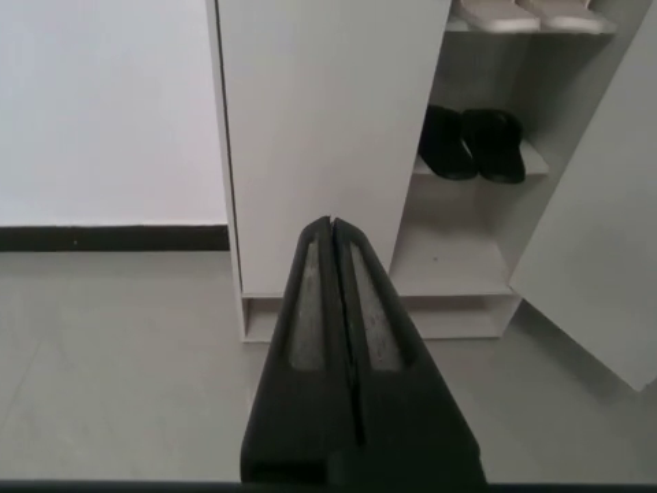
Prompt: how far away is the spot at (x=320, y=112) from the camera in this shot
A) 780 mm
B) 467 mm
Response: B

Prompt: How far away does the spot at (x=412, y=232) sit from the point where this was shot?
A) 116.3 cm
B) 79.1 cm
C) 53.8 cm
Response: B

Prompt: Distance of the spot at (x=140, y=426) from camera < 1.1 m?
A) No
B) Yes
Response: B

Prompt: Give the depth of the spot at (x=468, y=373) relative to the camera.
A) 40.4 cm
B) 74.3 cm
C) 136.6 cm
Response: B

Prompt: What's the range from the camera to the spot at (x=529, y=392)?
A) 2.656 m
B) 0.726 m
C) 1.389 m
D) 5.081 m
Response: B

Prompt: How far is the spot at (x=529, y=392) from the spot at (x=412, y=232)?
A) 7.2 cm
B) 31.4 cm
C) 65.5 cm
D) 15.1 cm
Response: B

